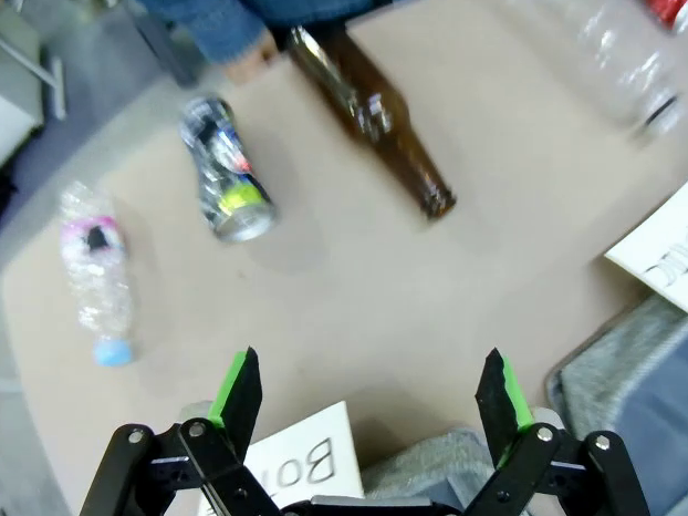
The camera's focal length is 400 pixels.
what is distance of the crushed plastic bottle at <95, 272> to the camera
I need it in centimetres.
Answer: 33.1cm
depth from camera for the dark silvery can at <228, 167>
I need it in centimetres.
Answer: 29.3cm
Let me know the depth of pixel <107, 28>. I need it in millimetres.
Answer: 1745mm
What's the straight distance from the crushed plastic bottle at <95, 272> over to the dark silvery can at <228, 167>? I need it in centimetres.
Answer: 17.3cm
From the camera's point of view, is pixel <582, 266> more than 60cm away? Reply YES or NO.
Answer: NO
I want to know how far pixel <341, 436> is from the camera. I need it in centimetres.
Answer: 24.4cm
